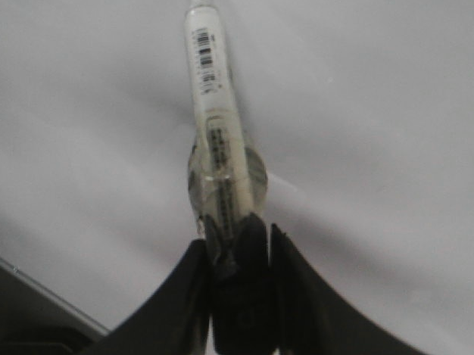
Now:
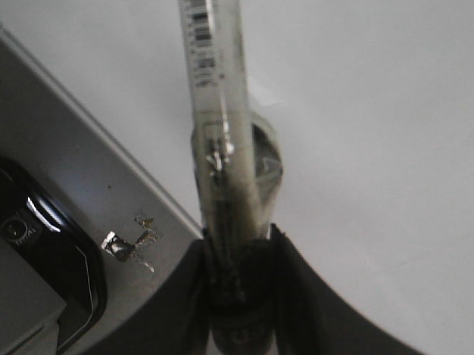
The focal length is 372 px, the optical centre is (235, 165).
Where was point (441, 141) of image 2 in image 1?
hidden
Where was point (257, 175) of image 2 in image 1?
moved
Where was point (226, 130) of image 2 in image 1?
moved
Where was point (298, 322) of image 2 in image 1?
on the gripper
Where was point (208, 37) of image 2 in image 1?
moved
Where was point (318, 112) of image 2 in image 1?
hidden
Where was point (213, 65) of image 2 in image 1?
moved
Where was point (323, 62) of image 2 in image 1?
hidden
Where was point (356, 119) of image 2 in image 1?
hidden
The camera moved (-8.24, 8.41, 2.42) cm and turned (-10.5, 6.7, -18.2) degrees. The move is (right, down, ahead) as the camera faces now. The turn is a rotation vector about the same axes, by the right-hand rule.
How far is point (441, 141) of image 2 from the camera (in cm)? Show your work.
Same point in image 1: hidden, so can't triangulate
Estimated depth ≈ 20.5 cm
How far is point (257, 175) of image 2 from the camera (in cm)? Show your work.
Same point in image 1: it moved, so can't triangulate
Estimated depth ≈ 11.1 cm
